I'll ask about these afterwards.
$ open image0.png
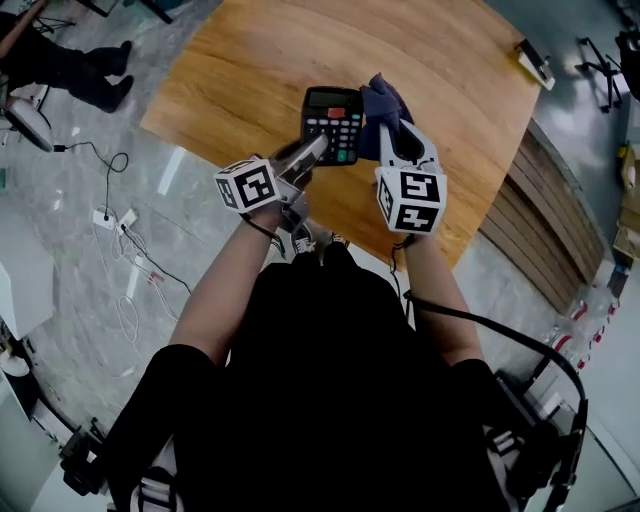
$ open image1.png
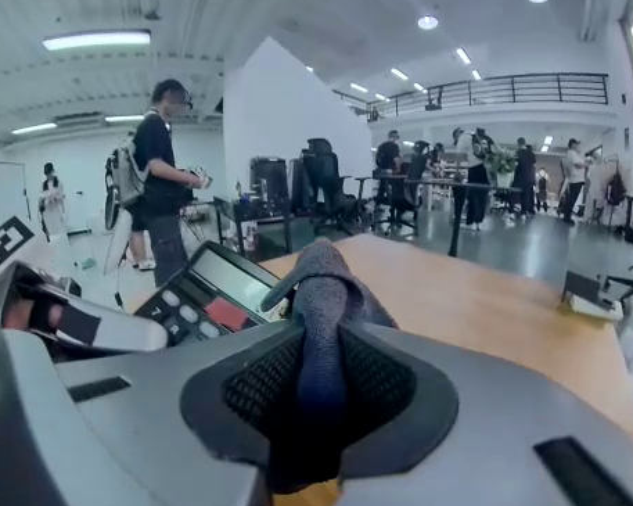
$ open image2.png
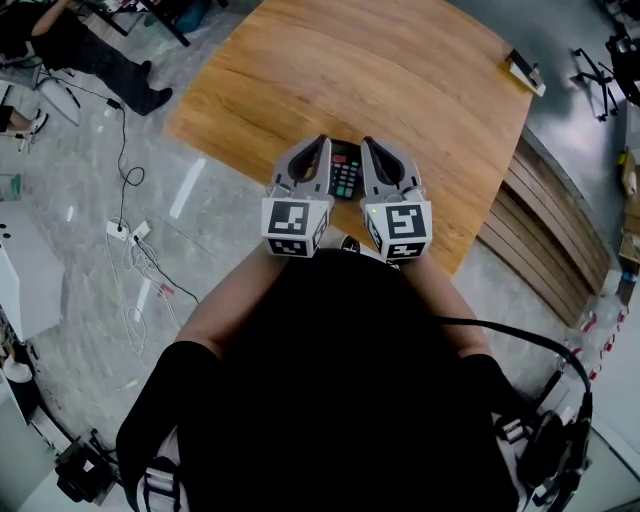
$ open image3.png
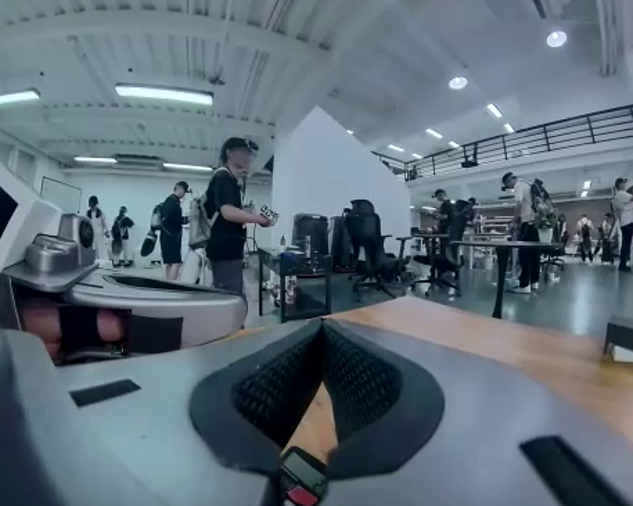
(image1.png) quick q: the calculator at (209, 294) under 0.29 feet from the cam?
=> nope
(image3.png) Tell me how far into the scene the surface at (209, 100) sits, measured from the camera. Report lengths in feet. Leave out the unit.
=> 6.2
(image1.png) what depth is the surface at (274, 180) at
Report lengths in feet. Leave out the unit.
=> 10.4
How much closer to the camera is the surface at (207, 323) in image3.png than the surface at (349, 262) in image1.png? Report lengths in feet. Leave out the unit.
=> 2.1
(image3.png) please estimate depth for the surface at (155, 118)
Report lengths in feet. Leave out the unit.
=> 8.0
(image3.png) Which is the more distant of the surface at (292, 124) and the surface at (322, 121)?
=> surface at (322, 121)
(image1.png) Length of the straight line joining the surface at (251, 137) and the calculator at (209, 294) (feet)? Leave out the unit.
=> 11.1
